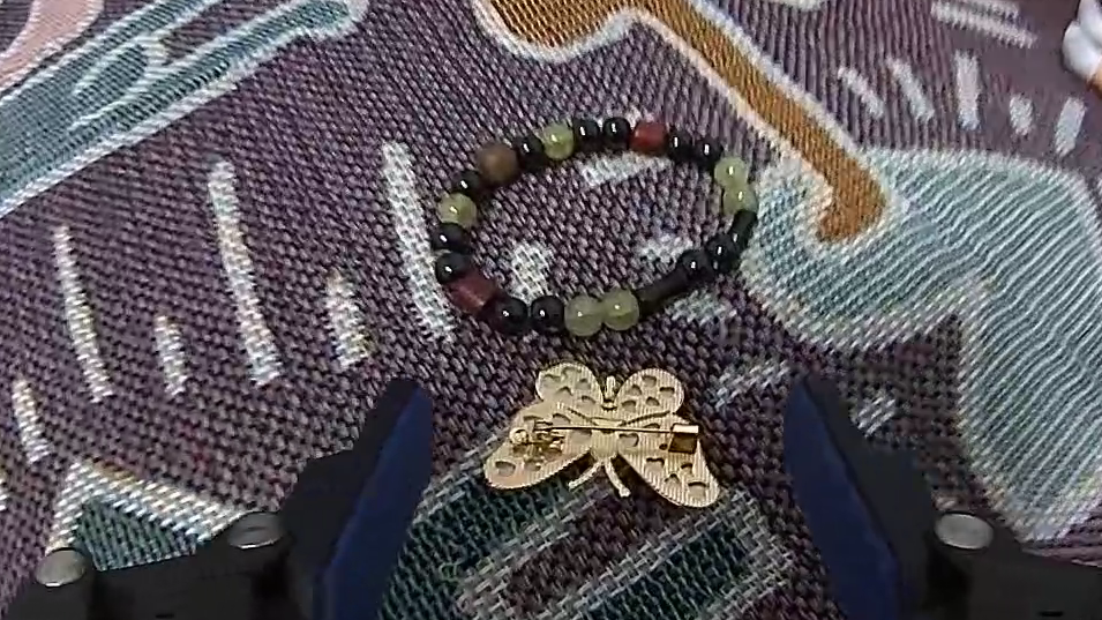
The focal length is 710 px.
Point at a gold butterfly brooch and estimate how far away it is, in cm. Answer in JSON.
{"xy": [576, 420], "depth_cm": 13.0}
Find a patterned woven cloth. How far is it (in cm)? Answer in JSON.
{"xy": [64, 243], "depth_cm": 14.5}
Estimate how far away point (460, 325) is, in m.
0.143
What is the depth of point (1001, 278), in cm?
15.7
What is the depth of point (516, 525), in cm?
12.0
